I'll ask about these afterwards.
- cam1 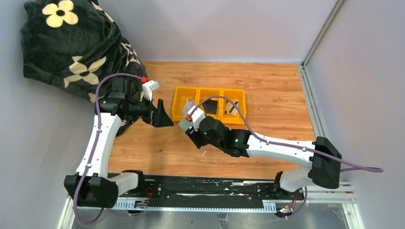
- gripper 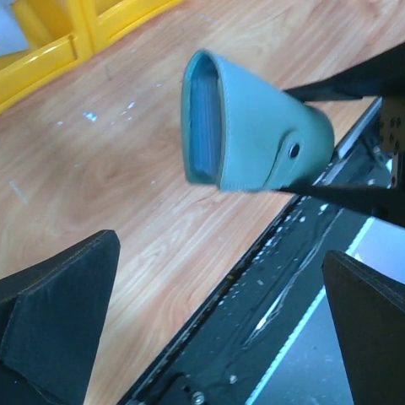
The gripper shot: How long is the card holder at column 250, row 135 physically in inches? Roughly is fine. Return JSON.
{"result_in": 4}
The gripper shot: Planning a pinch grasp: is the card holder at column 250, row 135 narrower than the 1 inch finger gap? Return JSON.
{"result": false}
